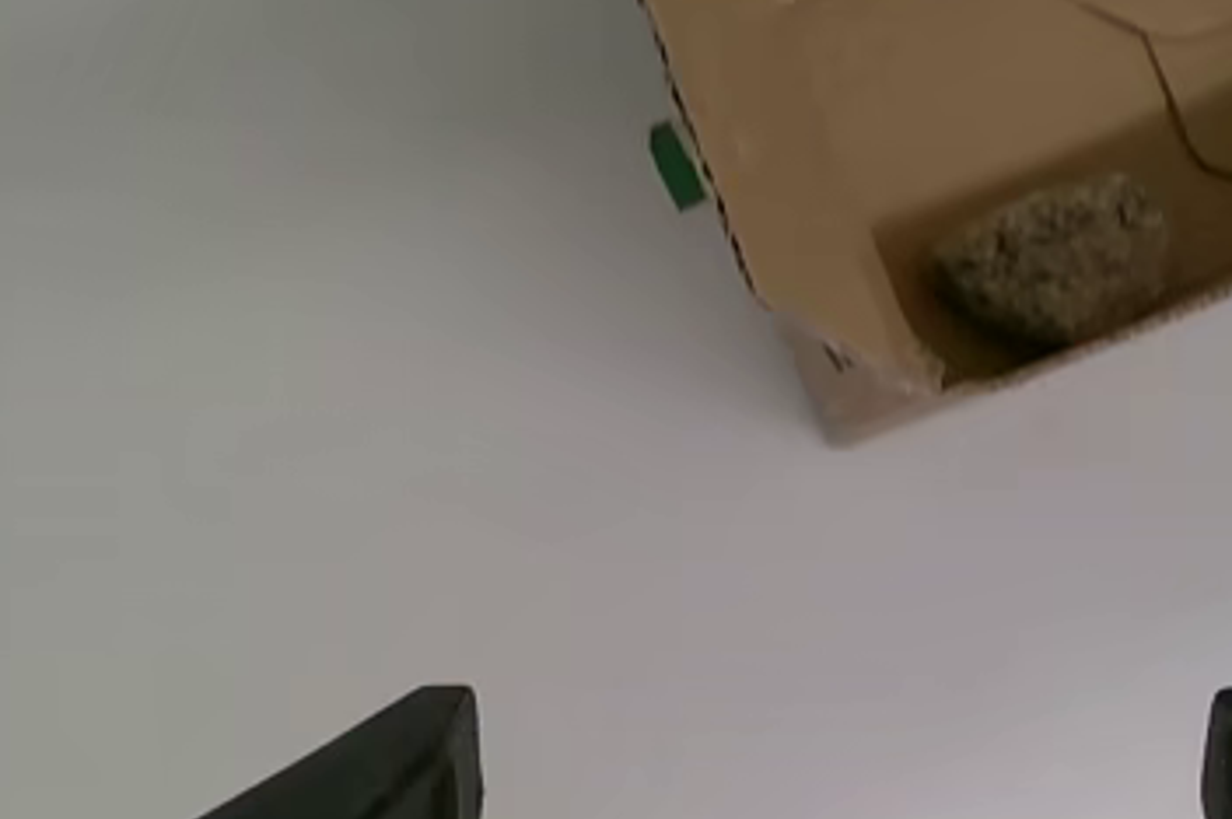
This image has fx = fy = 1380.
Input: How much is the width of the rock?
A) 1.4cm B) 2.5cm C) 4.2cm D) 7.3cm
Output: C) 4.2cm
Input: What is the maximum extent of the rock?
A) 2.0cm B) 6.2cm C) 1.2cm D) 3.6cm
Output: B) 6.2cm
